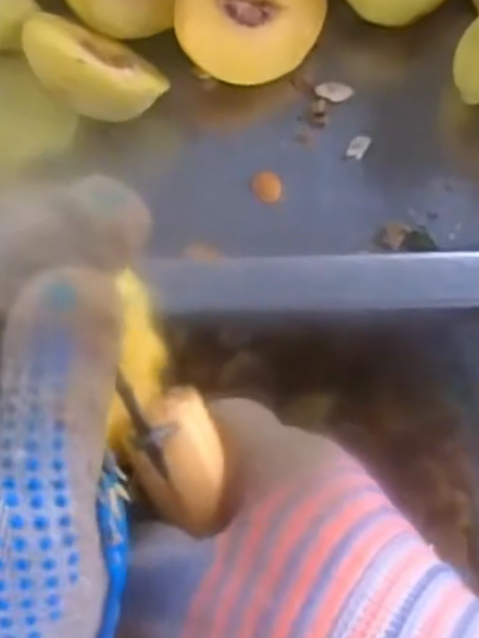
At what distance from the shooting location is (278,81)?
40.1 centimetres

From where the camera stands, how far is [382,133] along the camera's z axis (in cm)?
39.2

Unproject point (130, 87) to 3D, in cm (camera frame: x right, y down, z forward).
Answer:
(-4.5, -9.5, 36.8)

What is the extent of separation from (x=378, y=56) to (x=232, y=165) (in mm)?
88

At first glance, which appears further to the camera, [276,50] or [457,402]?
[457,402]

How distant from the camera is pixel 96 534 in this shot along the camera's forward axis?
8.08 inches

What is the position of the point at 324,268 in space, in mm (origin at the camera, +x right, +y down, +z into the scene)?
(30, -18, 319)

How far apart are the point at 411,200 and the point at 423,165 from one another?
0.062ft

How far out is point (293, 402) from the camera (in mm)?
585

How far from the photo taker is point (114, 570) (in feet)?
0.693

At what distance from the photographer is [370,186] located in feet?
1.259

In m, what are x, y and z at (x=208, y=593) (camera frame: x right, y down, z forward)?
(-0.007, 0.064, 0.214)

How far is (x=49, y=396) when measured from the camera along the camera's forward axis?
0.196m

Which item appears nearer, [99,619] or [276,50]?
[99,619]

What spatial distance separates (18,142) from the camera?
39.0cm

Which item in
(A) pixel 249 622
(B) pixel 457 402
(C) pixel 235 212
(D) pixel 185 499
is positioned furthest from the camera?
(B) pixel 457 402

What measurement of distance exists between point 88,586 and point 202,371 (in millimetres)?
396

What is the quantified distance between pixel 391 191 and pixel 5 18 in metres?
0.179

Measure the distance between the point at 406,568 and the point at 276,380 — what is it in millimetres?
372

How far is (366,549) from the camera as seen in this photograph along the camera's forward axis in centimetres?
21.4

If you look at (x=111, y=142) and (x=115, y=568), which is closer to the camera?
(x=115, y=568)

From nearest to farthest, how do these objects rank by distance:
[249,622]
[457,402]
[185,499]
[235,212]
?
[249,622], [185,499], [235,212], [457,402]

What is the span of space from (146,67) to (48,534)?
24.7 centimetres
